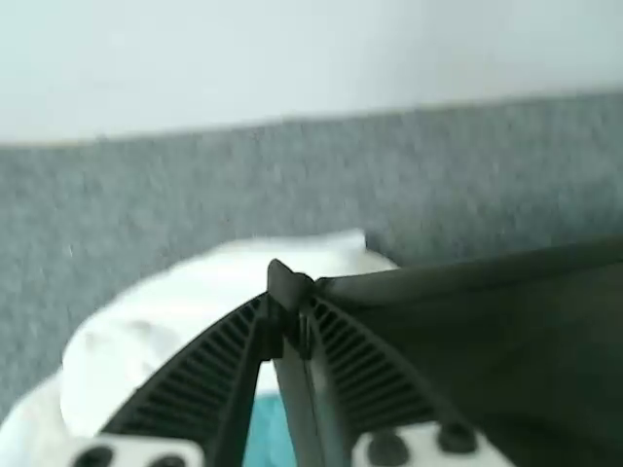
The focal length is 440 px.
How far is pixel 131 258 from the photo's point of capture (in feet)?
1.129

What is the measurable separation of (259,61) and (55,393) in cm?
27.0

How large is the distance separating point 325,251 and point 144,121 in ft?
0.804

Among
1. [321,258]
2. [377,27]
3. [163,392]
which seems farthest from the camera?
[377,27]

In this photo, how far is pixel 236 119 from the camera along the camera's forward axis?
39.3cm

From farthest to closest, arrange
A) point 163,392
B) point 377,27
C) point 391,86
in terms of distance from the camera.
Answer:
point 391,86 → point 377,27 → point 163,392

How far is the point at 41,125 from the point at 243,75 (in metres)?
0.206

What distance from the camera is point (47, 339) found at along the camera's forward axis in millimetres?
322

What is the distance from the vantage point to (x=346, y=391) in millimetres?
91

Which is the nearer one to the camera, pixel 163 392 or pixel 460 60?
pixel 163 392

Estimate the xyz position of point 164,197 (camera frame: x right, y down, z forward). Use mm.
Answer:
(-121, -31, 367)

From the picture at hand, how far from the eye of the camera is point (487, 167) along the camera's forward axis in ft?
1.088

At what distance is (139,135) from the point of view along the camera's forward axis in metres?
0.407

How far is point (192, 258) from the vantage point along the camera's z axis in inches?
13.22

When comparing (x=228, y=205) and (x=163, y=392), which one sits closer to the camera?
(x=163, y=392)

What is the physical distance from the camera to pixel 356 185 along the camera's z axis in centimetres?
34.3

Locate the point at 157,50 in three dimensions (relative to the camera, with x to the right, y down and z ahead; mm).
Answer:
(-116, -142, 338)

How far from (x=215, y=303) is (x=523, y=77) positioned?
29.2 cm

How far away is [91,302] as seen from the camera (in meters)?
0.331

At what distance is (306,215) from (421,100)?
142 mm

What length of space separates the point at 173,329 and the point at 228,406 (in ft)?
0.592

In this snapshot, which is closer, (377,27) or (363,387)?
(363,387)

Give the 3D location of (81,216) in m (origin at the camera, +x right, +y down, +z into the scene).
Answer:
(-0.192, -0.016, 0.371)
